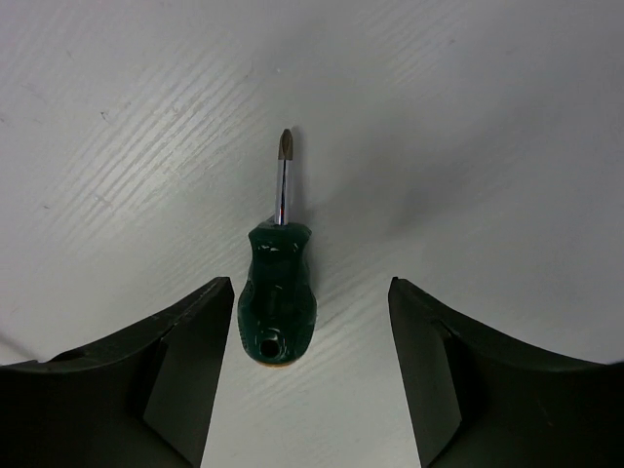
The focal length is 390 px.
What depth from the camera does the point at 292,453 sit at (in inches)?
8.58

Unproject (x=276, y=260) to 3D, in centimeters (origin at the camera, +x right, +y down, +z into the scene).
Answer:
(-1.2, 1.1, 14.9)

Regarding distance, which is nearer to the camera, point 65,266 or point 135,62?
point 135,62

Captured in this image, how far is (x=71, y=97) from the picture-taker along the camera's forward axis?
15.7 cm

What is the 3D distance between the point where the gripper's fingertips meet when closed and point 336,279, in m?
0.030

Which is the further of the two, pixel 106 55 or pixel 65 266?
pixel 65 266

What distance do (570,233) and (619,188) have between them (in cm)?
2.4

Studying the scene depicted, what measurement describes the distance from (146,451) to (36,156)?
0.487ft

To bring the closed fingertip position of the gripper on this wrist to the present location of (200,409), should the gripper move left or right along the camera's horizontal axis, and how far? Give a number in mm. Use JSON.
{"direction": "left", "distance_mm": 31}

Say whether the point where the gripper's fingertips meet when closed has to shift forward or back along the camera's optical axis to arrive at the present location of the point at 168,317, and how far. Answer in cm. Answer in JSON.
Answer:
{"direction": "back", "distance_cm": 4.8}

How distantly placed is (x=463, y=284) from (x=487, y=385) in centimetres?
11.4

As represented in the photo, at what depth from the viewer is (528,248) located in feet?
0.534

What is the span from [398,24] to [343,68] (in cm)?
2.4

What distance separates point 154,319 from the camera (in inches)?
3.95

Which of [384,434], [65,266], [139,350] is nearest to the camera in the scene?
[139,350]

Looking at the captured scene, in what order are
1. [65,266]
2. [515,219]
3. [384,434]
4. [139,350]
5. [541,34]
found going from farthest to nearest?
[384,434]
[65,266]
[515,219]
[541,34]
[139,350]

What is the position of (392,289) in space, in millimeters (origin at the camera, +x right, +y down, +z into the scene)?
(31, 21, 143)

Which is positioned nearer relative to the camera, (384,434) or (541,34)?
(541,34)

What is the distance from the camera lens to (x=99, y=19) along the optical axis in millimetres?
146

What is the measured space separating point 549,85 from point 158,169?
158 mm

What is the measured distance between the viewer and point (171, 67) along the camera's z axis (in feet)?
0.492

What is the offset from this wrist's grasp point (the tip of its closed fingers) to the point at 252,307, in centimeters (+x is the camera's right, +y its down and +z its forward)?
(-2.2, 0.9, 0.2)

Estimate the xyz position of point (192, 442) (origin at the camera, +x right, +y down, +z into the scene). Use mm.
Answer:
(-31, 57, 103)

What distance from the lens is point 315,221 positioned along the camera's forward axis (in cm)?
16.7

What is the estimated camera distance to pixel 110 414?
0.063 m

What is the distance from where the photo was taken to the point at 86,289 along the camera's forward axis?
7.49 inches

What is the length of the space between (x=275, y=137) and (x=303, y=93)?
0.021 m
